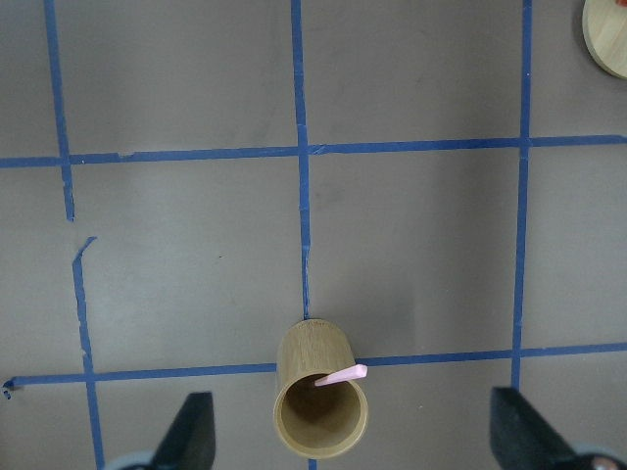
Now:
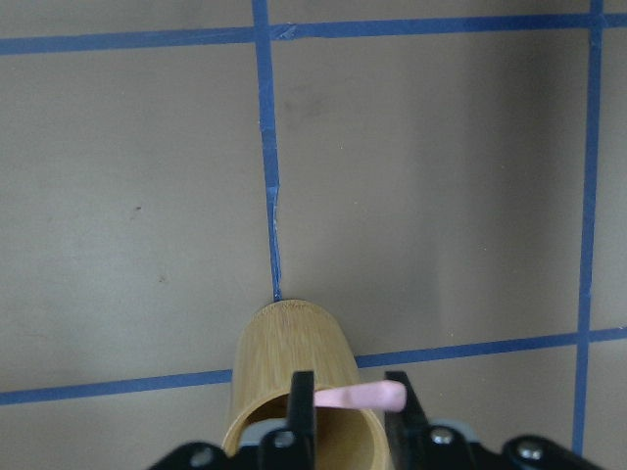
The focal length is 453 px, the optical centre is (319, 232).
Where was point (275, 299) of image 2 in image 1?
[305, 318]
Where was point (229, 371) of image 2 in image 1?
[274, 364]
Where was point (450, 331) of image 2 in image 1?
[421, 345]
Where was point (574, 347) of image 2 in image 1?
[510, 359]
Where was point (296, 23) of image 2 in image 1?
[325, 144]
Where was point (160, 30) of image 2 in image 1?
[240, 148]
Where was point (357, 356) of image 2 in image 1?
[357, 358]
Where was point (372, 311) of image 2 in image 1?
[369, 329]
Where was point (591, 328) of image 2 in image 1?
[522, 347]
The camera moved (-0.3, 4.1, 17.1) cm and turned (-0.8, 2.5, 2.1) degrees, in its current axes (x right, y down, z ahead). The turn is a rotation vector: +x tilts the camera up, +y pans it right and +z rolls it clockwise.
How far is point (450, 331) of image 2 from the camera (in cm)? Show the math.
In image 1: (421, 345)
Lens distortion: small
With the camera's turn undone = (421, 345) rotated by (0.8, -2.5, -2.1) degrees = (404, 334)
Parallax in x = 404 - 450 = -46 px
Pixels from centre = 404 - 319 = 85 px
Depth = (focal length · move right - pixels from centre · move ahead) / parallax = (453 · (-0.3) - 85 · 17.1) / (-46) = (-135.9 - 1453.5) / (-46) = -1589.4 / (-46) = 34.6 cm
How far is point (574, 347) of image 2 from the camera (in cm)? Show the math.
In image 1: (510, 359)
Lens distortion: small
With the camera's turn undone = (510, 359) rotated by (0.8, -2.5, -2.1) degrees = (491, 344)
Parallax in x = 491 - 574 = -83 px
Pixels from centre = 491 - 319 = 172 px
Depth = (focal length · move right - pixels from centre · move ahead) / parallax = (453 · (-0.3) - 172 · 17.1) / (-83) = (-135.9 - 2941.2) / (-83) = -3077.1 / (-83) = 37.1 cm
